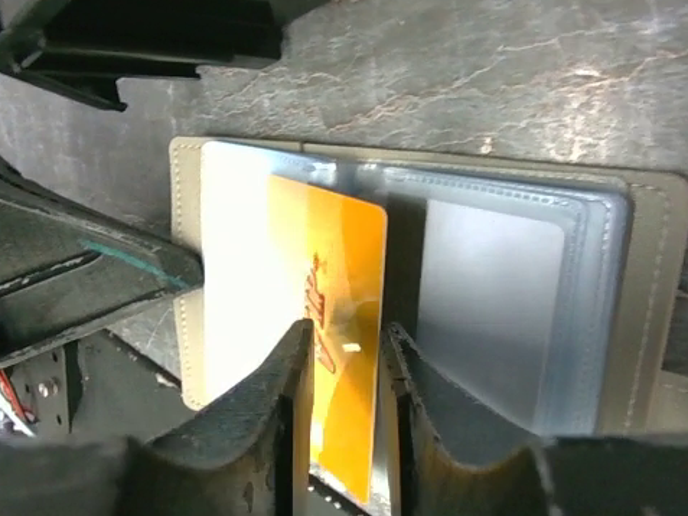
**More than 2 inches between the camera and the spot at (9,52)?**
yes

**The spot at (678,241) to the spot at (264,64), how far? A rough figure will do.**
approximately 5 inches

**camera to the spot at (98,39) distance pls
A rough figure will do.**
approximately 5 inches

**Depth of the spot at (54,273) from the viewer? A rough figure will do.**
approximately 8 inches

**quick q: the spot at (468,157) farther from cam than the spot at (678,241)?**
yes

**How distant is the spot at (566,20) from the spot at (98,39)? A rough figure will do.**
approximately 4 inches

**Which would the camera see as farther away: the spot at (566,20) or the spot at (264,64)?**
the spot at (264,64)

